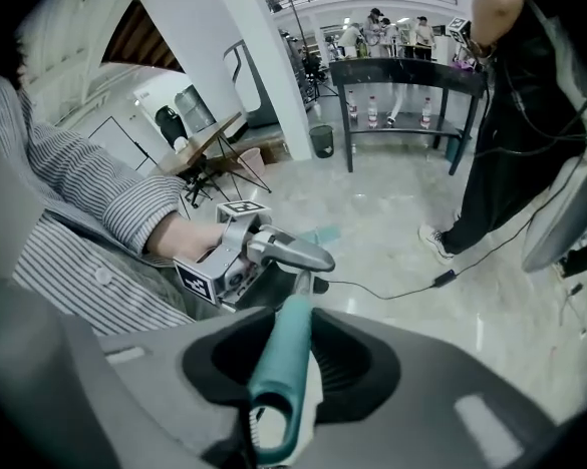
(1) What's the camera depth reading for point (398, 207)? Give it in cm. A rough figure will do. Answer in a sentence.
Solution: The z-distance from the camera to point (398, 207) is 93 centimetres.
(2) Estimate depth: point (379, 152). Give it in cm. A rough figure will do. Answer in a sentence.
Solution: The distance between the lens and point (379, 152) is 127 centimetres.
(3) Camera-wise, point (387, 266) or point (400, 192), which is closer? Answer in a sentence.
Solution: Looking at point (387, 266) and point (400, 192), the camera sits closer to point (387, 266).
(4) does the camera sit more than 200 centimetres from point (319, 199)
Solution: No.
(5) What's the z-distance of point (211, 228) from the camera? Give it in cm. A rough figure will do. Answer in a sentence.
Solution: The range from the camera to point (211, 228) is 17 centimetres.
